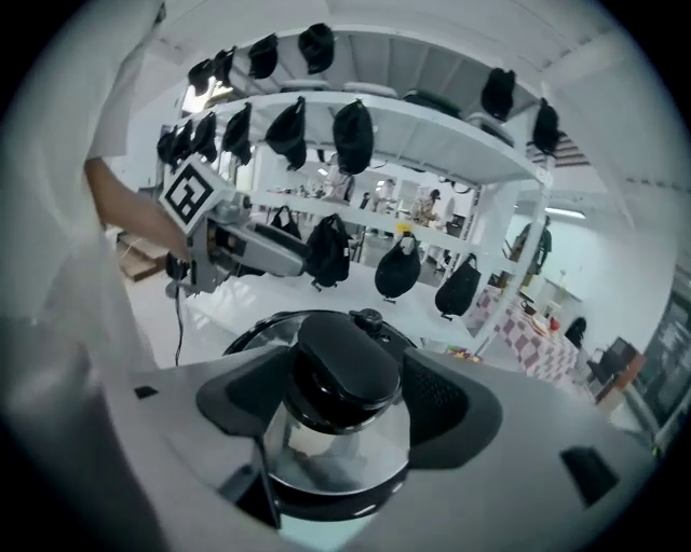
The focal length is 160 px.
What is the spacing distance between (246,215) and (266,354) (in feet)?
0.643

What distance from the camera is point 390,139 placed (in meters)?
0.668

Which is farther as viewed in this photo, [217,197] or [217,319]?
[217,319]

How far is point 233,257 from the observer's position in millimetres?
154

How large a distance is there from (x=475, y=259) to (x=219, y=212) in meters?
0.718

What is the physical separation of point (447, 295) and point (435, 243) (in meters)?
0.211

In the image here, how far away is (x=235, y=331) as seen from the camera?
921 mm

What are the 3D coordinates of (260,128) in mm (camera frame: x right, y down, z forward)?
(-511, -877, 738)

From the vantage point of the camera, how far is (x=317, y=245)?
563 millimetres

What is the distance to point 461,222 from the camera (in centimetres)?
201.1

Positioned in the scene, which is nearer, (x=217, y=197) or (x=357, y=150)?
(x=217, y=197)

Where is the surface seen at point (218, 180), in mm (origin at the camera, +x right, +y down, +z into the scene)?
(-131, -96, 132)

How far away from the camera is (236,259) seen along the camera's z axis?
0.156m

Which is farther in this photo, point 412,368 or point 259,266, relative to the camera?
point 259,266

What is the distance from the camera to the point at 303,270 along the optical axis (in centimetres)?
17.4

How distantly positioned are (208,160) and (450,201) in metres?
4.036

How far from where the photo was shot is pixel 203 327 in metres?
0.997
